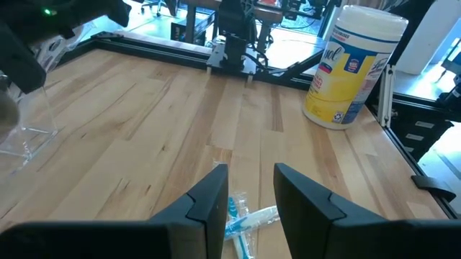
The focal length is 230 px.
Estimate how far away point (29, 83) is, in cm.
17.6
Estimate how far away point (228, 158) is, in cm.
35.0
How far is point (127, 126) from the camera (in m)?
0.370
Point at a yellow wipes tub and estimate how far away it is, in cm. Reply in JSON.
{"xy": [369, 29], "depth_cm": 35.8}
